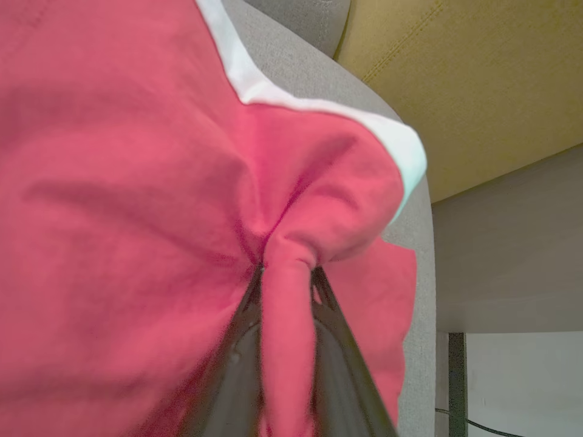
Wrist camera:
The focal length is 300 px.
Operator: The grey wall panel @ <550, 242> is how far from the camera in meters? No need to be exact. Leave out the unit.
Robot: 0.40
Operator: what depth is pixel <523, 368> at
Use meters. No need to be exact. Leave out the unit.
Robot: 0.60
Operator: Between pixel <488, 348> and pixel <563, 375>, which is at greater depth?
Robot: pixel <488, 348>
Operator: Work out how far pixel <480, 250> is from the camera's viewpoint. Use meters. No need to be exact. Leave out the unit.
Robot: 0.48
